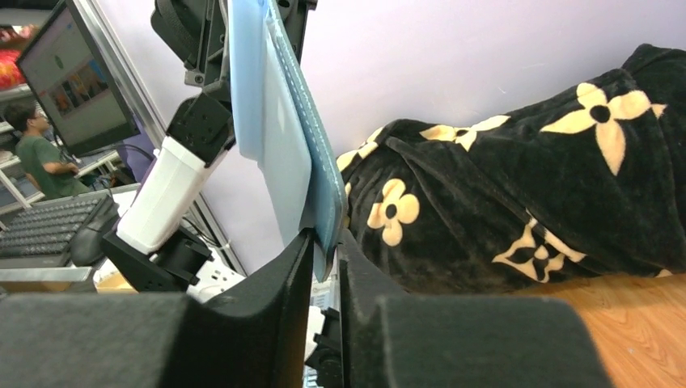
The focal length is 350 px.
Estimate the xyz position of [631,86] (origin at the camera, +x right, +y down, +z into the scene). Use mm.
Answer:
(447, -163, 529)

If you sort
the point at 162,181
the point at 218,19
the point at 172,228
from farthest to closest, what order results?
the point at 172,228
the point at 162,181
the point at 218,19

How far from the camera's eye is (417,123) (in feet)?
2.101

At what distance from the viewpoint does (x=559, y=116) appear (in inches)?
21.93

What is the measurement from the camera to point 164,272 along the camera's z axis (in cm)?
44.7

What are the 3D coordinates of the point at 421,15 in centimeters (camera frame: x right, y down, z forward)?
(14.2, -30.8, 60.3)

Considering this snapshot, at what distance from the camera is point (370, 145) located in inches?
24.82

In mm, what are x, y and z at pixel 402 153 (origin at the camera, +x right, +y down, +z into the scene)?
(109, -68, 607)

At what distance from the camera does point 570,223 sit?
51.2cm

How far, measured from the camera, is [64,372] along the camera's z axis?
2.9 cm

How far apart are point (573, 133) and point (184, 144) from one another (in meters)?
0.546

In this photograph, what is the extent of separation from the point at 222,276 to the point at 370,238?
0.254m

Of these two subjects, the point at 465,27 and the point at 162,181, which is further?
the point at 465,27

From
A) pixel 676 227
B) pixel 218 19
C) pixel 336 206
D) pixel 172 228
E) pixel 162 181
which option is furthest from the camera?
pixel 676 227

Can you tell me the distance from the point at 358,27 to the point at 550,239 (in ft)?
1.540

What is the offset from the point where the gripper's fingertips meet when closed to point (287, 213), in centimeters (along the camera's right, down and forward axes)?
(-1.7, -1.0, 0.2)

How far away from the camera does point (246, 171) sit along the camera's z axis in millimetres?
739

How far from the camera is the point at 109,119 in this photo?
1.865ft

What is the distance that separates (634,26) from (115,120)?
890 millimetres

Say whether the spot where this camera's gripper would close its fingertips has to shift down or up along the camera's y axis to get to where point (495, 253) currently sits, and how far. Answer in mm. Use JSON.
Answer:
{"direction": "down", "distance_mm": 76}

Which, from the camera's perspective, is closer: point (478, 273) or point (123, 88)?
point (478, 273)

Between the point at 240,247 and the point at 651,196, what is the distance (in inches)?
30.23

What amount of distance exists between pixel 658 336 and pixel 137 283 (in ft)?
2.369

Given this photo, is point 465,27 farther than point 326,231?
Yes

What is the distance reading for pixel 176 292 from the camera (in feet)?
1.484

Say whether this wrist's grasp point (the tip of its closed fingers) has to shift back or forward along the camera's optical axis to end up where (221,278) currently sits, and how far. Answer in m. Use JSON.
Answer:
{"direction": "forward", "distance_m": 0.338}

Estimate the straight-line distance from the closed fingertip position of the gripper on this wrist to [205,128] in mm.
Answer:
248
